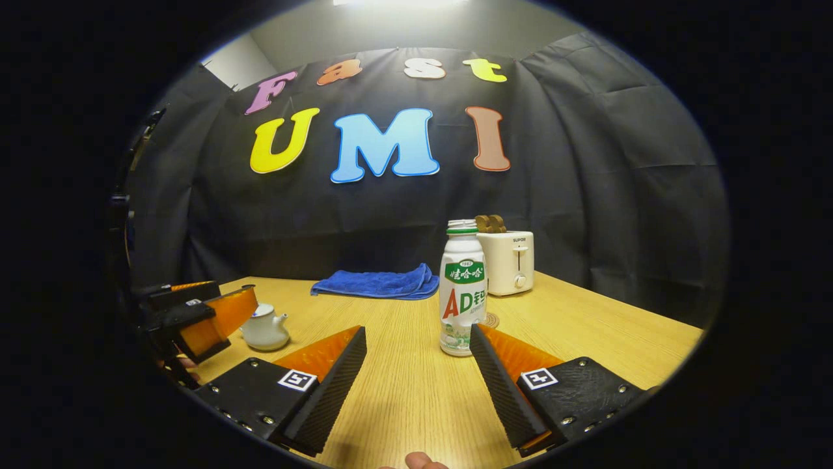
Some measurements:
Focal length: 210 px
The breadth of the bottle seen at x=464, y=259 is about 5.4 cm.
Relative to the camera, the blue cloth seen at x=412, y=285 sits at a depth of 51.0 cm.
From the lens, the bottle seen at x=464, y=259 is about 21.7 cm away.
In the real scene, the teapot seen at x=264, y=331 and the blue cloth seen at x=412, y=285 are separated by 36.5 cm, point to point.
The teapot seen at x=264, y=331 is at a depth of 20.7 cm.
